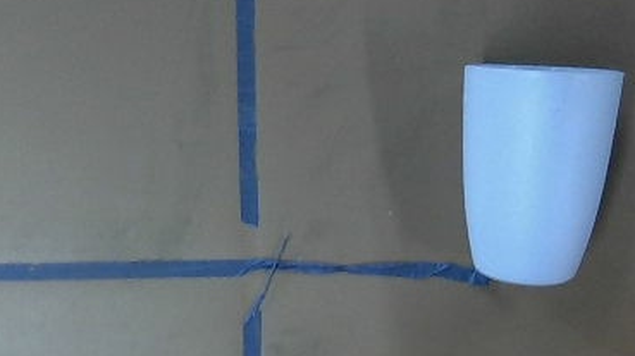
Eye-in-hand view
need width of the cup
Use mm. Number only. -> 69
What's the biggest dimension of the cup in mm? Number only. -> 107
